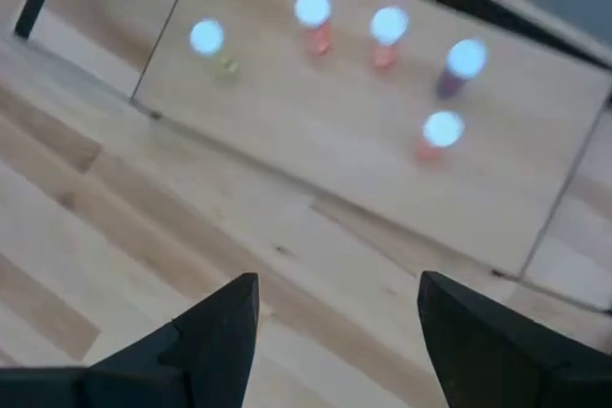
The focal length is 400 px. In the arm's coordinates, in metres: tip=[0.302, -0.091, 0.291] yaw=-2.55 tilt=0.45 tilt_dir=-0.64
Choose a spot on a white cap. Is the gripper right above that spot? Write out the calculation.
White cap: at (466, 59)
Spot straight below the gripper: (359, 258)
Offset right in the image ≈ 0.083 m
Offset up in the image ≈ 0.154 m
Image right, in the arm's axes = (cos(yaw), sin(yaw)) = (cos(-2.55), sin(-2.55)) = (-0.830, -0.558)
Image up, in the arm's axes = (-sin(yaw), cos(yaw)) = (0.558, -0.830)
Move = offset right · image right + offset up · image up = 0.083 · (-0.830, -0.558) + 0.154 · (0.558, -0.830) = (0.017, -0.174) m
New position = tip + move = (0.302, -0.091) + (0.017, -0.174) = (0.319, -0.265) m
Distance to move = √(0.017² + (-0.174)²) = 0.175 m
Lined up (within 0.02 m)? 0.175 ≥ 0.02, so no
